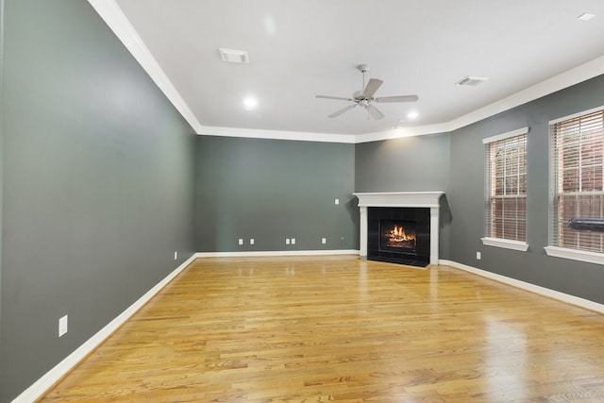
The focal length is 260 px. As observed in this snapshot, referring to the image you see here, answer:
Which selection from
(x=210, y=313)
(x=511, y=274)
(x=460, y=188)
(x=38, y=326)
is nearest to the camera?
(x=38, y=326)

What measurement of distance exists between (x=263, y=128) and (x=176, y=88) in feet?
7.58

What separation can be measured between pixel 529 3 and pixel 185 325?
165 inches

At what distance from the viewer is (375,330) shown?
8.16ft

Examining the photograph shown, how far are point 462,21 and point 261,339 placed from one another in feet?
11.1

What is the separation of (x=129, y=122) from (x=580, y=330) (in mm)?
4862

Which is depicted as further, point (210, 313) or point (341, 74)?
point (341, 74)

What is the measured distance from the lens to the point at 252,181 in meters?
6.09

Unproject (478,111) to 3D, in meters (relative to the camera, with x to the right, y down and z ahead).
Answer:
(3.15, -1.59, 4.67)

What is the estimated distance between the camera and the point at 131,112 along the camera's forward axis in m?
2.72

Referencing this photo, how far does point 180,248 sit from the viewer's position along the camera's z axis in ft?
15.1

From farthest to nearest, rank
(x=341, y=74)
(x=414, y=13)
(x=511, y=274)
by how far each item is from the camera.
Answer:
(x=511, y=274) > (x=341, y=74) > (x=414, y=13)

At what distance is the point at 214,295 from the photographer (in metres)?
3.43

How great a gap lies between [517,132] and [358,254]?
382 cm

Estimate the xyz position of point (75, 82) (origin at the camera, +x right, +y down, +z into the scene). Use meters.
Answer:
(-1.61, -0.85, 1.87)

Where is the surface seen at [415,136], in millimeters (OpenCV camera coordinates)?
(2485, -1423, 5738)

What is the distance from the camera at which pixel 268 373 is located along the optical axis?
6.02 ft

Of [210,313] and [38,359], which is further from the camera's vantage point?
[210,313]

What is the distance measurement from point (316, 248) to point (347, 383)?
457 cm

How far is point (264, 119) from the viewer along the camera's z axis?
527 centimetres

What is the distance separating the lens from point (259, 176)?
6.11 meters

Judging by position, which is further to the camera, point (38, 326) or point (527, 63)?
point (527, 63)

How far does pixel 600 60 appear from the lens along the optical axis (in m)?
2.96
